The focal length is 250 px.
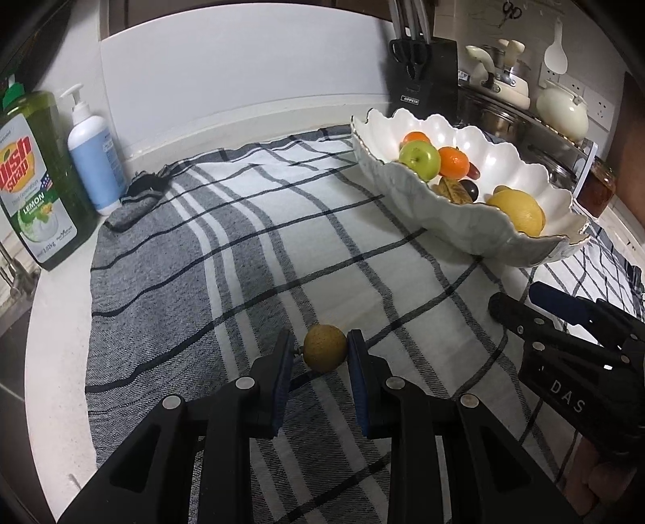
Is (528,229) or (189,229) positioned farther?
(189,229)

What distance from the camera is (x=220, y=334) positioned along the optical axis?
14.2 centimetres

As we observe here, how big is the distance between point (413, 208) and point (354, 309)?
0.084 metres

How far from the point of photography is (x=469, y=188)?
0.219 metres

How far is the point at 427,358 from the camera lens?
133 mm

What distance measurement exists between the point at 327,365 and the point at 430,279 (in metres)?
0.107

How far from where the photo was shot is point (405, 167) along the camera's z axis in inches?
5.47

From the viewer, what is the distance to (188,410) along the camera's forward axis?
63 mm

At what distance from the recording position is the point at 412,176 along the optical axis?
139mm

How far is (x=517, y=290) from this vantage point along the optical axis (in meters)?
0.166

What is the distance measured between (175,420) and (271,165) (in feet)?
0.927

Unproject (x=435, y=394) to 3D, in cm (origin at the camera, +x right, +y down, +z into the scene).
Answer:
(6.6, 6.9, 11.8)

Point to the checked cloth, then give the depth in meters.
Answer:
(242, 250), 0.189 meters

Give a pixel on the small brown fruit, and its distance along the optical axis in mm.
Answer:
(325, 348), 110 mm

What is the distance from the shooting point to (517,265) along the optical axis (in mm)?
159

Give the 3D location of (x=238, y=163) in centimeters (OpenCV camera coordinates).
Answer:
(-10.6, -14.5, 29.0)

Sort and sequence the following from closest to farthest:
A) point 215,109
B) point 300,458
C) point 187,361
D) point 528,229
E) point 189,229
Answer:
point 300,458 → point 187,361 → point 528,229 → point 189,229 → point 215,109

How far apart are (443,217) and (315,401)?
0.140m

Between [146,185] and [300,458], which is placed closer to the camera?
[300,458]
